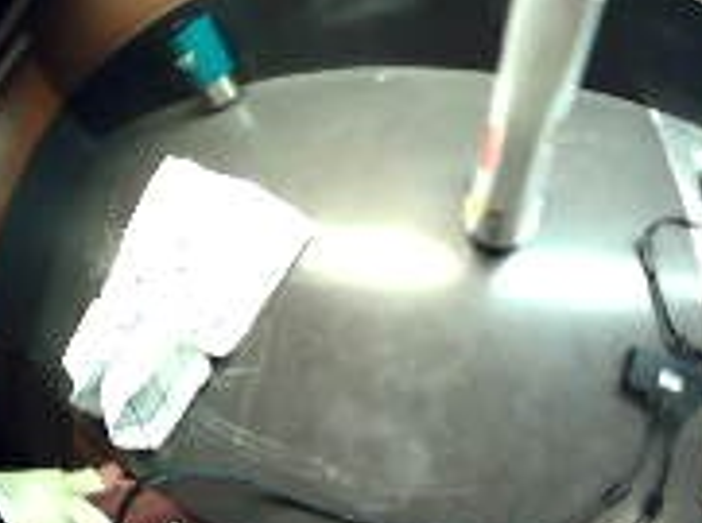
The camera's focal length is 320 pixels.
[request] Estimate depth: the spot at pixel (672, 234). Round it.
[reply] about 21 cm
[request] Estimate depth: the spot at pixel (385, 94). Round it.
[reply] about 39 cm
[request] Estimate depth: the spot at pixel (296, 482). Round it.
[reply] about 24 cm
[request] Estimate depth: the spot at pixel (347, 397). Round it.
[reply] about 25 cm
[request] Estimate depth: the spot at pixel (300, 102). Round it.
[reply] about 44 cm
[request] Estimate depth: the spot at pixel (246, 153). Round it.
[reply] about 42 cm
